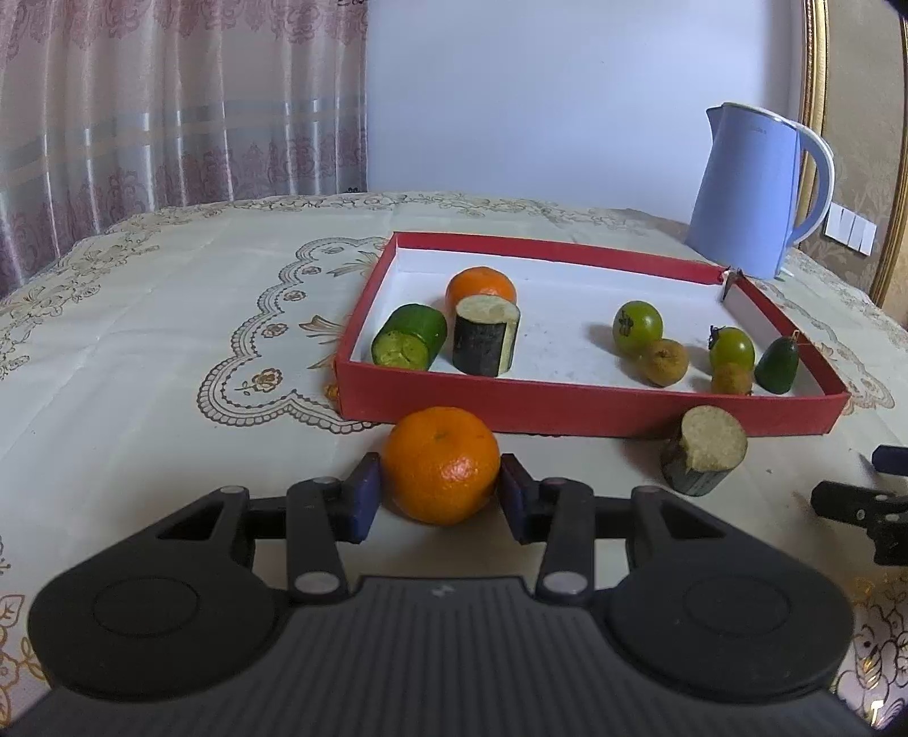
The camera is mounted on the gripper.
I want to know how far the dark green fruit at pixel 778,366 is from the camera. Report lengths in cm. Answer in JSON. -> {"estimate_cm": 22.2}
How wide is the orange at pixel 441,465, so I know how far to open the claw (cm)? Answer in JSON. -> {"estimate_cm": 3.9}
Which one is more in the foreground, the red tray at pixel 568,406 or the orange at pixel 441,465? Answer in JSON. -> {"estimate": "orange"}
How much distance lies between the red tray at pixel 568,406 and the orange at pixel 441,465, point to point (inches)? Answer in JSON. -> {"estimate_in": 3.0}
